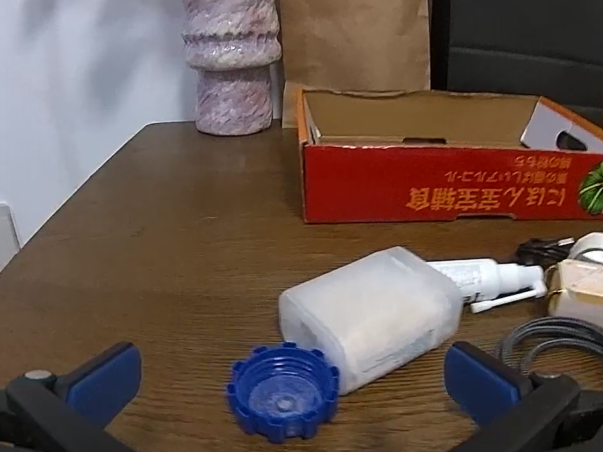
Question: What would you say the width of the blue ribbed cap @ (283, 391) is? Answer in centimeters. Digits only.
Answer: 5.3

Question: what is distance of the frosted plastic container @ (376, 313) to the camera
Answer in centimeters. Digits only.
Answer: 23.9

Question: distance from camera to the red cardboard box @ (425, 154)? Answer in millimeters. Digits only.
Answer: 369

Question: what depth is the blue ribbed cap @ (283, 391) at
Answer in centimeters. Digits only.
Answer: 22.3

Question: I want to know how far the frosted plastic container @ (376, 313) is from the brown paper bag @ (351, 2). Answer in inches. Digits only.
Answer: 19.4

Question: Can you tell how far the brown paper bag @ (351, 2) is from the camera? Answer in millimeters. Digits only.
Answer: 588

